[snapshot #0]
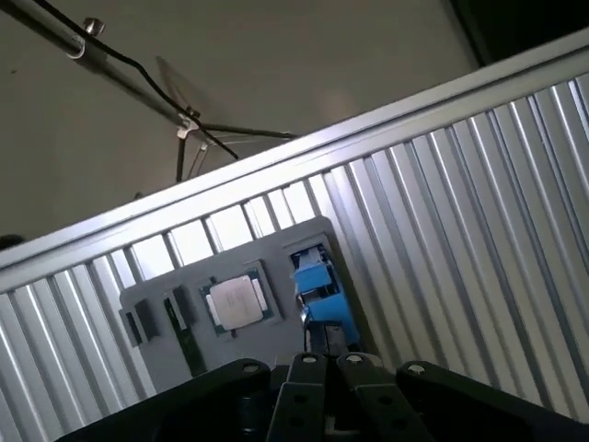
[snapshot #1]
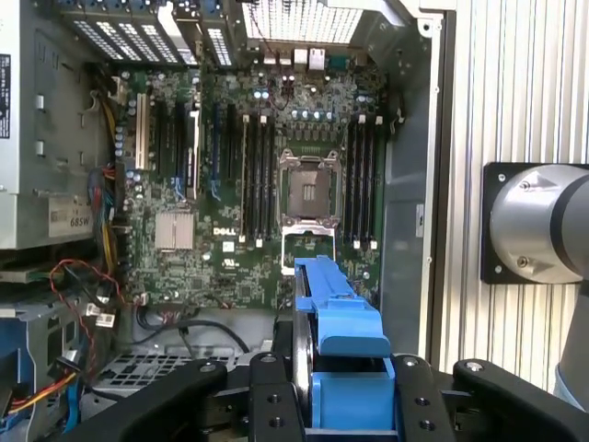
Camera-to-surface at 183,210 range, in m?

0.429 m or so.

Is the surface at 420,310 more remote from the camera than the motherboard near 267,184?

No

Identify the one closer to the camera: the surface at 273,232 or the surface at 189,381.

The surface at 189,381 is closest.

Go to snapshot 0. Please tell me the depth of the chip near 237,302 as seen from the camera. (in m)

0.317 m or so.

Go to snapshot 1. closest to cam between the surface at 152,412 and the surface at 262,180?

Should be the surface at 152,412.

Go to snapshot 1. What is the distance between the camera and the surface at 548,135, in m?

Estimated at 0.477 m.

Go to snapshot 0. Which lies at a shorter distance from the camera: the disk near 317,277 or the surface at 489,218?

Should be the disk near 317,277.

